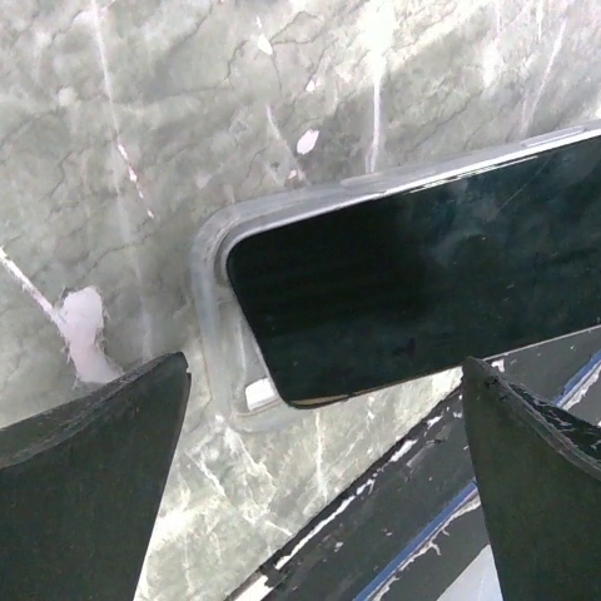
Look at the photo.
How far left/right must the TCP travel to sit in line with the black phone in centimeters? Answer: Estimate: 4.0 cm to the right.
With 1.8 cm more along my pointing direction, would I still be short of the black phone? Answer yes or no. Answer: Yes.
